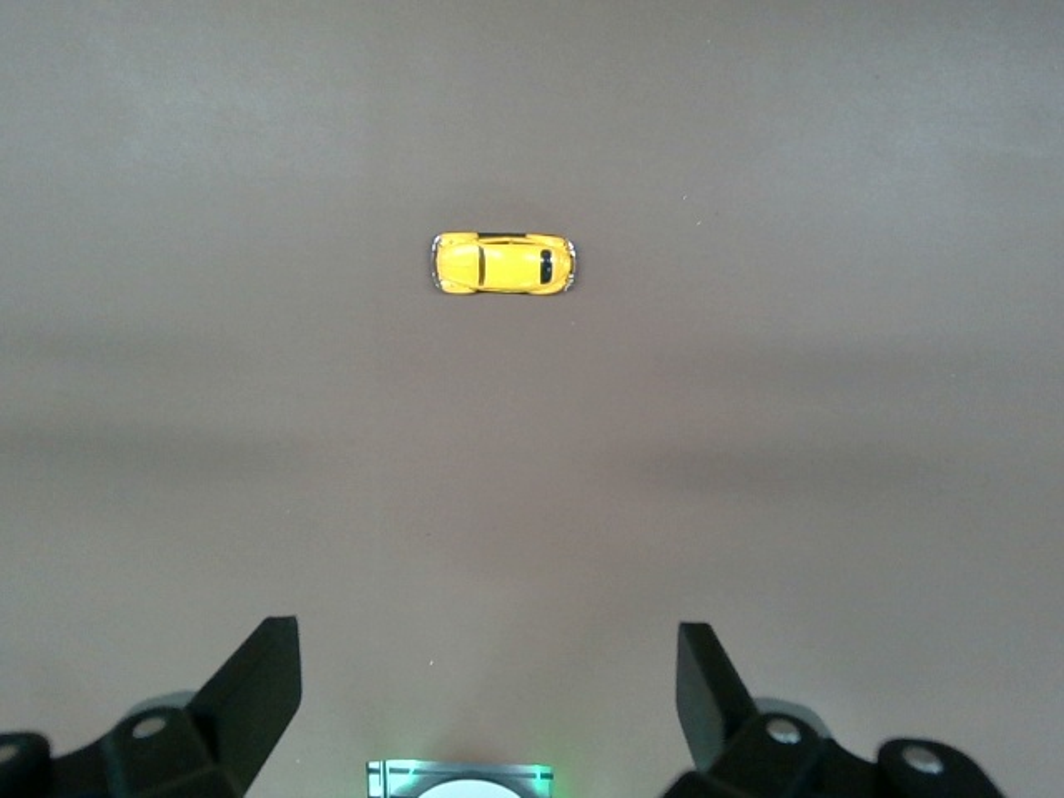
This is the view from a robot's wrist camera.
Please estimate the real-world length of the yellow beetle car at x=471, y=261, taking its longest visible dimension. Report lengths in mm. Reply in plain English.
From one end to the other, the yellow beetle car at x=471, y=261 is roughly 114 mm.
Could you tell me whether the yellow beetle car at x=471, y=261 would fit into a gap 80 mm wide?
Yep.
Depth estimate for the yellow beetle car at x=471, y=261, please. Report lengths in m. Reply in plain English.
From where the picture was taken, the yellow beetle car at x=471, y=261 is about 0.49 m away.
